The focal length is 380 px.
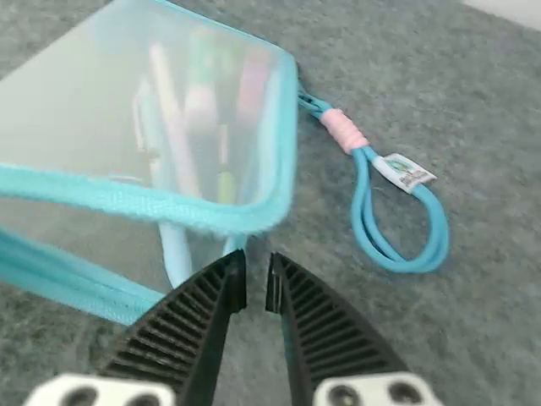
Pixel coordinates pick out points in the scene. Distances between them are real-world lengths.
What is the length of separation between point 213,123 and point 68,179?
4.91 inches

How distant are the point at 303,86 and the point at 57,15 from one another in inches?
7.59

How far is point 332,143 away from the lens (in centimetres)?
24.8

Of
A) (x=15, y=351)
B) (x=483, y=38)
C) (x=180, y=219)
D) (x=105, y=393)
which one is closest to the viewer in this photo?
(x=105, y=393)

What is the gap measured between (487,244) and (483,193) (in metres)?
0.035

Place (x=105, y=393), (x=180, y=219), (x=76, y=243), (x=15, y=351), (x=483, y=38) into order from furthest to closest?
(x=483, y=38) > (x=76, y=243) > (x=15, y=351) > (x=180, y=219) > (x=105, y=393)

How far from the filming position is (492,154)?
9.98 inches

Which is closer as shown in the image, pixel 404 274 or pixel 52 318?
pixel 52 318

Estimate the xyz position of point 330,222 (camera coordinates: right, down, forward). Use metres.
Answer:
(0.030, 0.011, 0.224)

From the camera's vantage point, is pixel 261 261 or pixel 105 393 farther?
pixel 261 261

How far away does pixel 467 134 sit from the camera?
0.850ft

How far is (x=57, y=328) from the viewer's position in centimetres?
18.6

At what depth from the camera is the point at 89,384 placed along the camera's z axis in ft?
0.236

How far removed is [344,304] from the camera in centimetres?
10.3

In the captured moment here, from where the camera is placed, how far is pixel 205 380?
0.091 metres

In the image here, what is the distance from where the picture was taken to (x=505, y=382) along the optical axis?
0.637 feet

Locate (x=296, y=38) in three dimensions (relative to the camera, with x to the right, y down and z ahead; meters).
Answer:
(0.013, -0.123, 0.284)

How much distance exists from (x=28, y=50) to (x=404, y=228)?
0.280m

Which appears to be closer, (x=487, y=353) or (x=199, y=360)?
(x=199, y=360)

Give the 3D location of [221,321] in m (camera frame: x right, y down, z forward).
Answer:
(-0.016, 0.034, 0.110)

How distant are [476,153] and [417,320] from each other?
12.1cm

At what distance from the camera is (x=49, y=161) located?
21.2cm

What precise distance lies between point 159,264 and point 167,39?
161 mm
